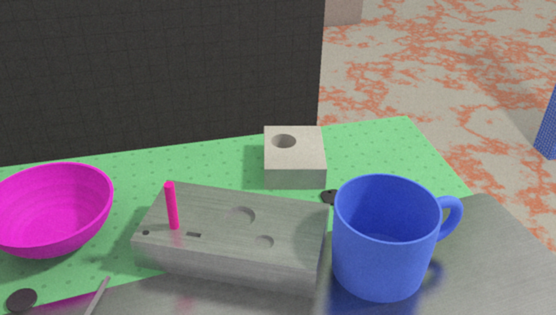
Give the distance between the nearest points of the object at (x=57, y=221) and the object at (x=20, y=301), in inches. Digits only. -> 0.9
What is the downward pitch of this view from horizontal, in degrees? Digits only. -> 36
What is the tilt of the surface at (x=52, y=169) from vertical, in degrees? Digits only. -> 14
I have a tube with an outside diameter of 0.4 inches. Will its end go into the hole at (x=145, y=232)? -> No
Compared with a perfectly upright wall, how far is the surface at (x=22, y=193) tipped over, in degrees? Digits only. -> 30
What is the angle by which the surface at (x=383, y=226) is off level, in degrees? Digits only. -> 86
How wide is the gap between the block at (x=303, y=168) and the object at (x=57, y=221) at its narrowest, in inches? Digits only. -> 5.4
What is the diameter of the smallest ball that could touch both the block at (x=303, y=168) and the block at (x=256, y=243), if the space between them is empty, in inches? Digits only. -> 1.7
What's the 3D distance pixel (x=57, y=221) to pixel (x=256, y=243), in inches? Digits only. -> 7.3
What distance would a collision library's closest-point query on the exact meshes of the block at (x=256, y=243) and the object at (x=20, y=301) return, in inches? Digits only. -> 3.0
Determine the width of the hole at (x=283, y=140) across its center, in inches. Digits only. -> 1.0
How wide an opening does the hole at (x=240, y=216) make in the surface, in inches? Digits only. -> 1.0
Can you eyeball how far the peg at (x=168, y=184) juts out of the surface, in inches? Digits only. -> 1.7
